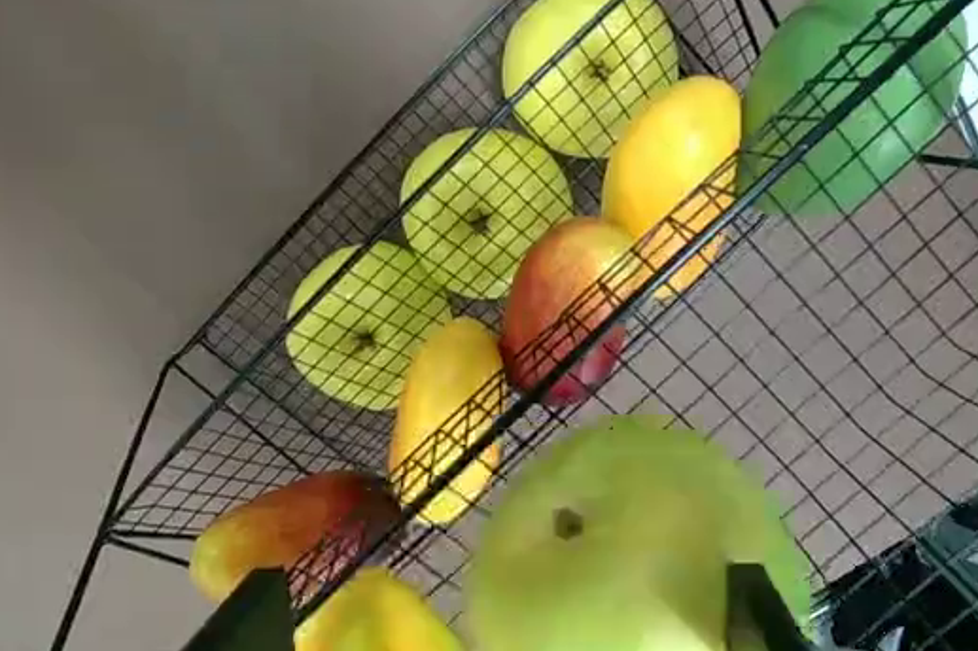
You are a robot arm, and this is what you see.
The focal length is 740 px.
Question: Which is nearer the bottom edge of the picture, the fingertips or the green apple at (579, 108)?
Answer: the fingertips

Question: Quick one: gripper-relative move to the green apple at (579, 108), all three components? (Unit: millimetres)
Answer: 22 to the right; 142 up; 301 forward

